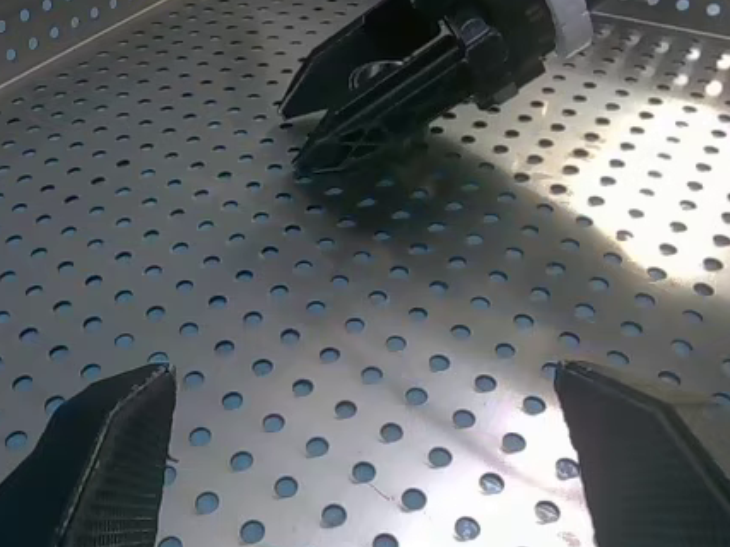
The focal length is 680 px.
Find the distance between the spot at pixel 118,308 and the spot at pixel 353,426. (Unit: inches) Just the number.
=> 3.7
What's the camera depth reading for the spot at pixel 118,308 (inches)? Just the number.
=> 8.9
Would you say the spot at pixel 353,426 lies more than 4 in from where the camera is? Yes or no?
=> Yes
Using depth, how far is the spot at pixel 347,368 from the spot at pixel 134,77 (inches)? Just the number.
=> 8.7
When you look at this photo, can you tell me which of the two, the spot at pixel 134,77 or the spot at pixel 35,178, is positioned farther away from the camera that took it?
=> spot at pixel 134,77
